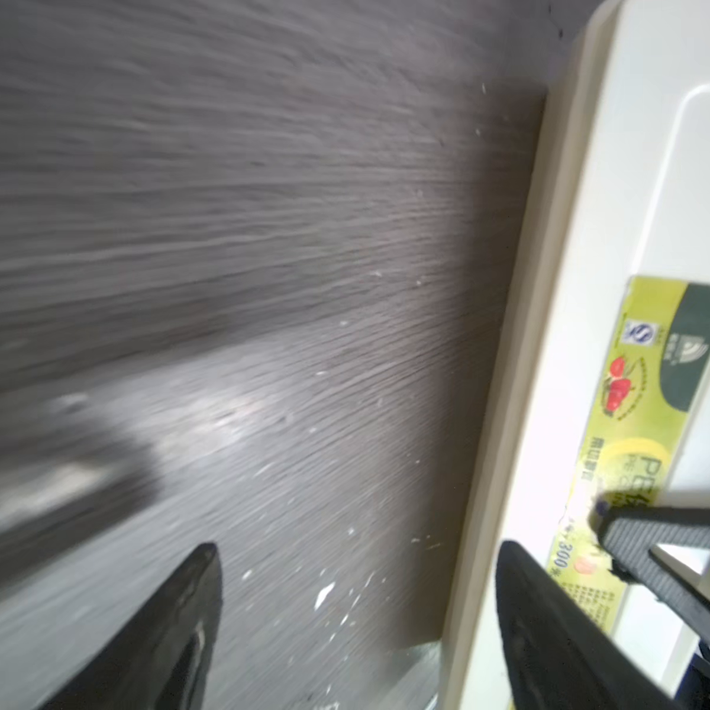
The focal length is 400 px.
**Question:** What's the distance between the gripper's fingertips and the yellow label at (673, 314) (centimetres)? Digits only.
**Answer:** 12.5

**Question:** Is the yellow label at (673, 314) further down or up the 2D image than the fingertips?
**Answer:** up

